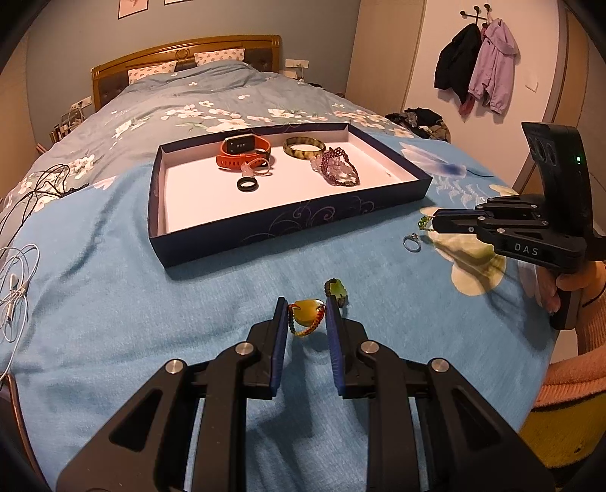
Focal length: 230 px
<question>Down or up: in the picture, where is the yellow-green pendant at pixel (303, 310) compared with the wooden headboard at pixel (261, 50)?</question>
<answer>Down.</answer>
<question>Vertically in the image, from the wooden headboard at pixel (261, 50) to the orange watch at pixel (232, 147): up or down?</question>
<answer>Down.</answer>
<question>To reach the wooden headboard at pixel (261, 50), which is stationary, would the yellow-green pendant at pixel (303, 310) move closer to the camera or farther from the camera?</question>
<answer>Farther.</answer>
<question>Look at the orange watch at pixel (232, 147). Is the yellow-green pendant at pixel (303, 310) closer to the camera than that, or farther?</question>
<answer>Closer.</answer>
